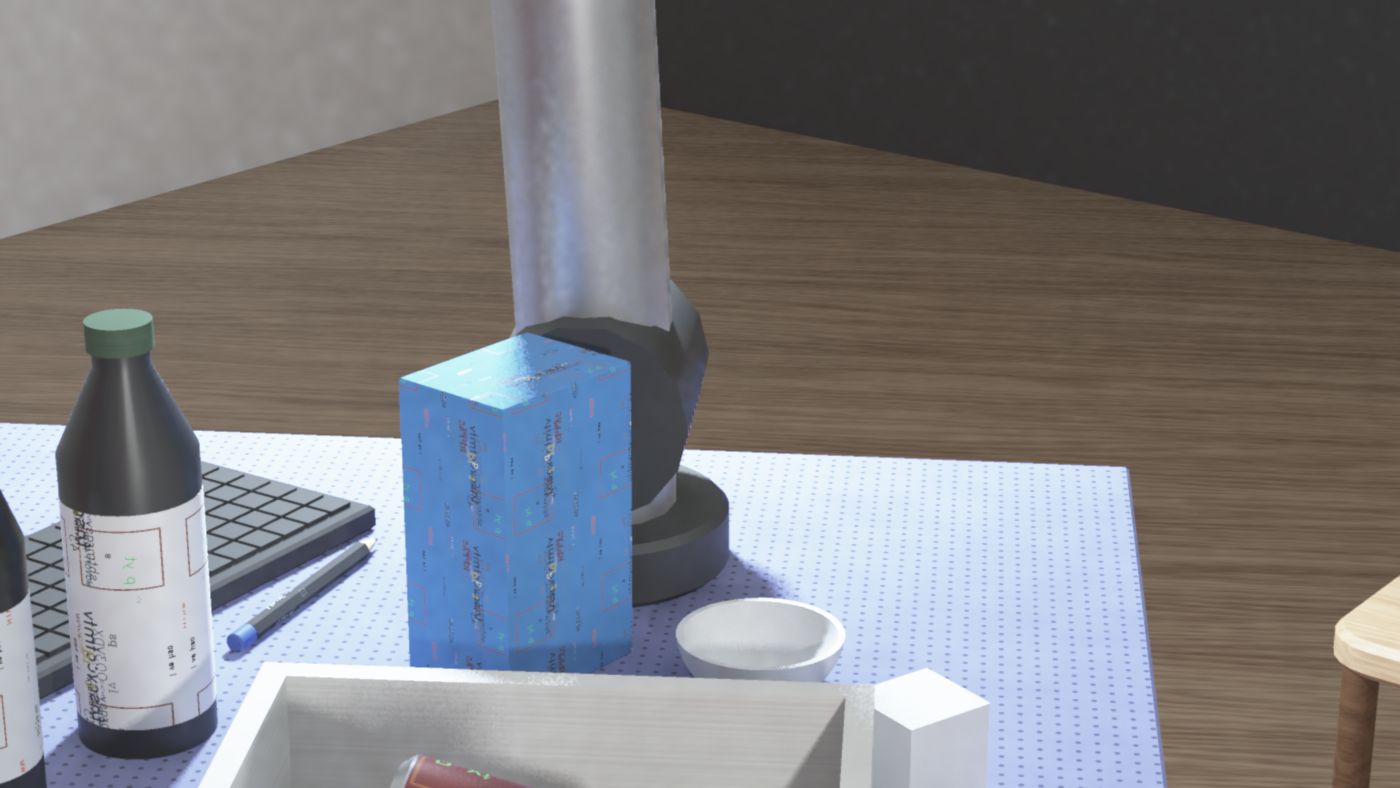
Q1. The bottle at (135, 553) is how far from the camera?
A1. 1.2m

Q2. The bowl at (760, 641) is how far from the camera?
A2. 1.3m

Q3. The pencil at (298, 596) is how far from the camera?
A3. 1.4m

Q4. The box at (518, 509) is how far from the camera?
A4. 1.3m

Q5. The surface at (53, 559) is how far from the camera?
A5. 1.4m

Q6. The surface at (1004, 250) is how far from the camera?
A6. 4.5m

